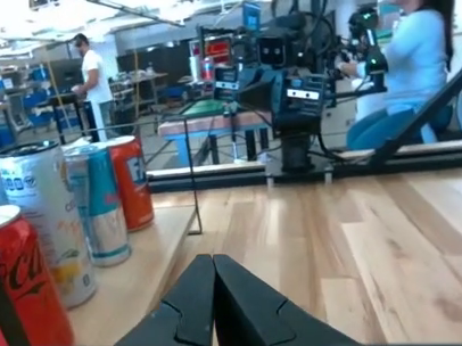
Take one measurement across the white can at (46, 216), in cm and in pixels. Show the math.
Real size: about 15.6 cm
Edges: (26, 145), (73, 306)
Size in pixels = sqrt((73 - 26)^2 + (306 - 145)^2) = 168 px
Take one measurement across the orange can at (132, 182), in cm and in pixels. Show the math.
Real size: about 12.4 cm
Edges: (120, 136), (144, 225)
Size in pixels = sqrt((144 - 120)^2 + (225 - 136)^2) = 92 px
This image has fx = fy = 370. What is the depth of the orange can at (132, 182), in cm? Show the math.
Distance from the camera = focal length * real size / size in pixels = 370 * 12.4 / 92 = 49.9 cm
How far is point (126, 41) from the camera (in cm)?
410.7
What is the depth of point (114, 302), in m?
0.358
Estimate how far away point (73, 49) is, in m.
4.132
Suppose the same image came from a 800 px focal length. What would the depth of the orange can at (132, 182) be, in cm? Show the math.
Distance from the camera = focal length * real size / size in pixels = 800 * 12.4 / 92 = 107.8 cm
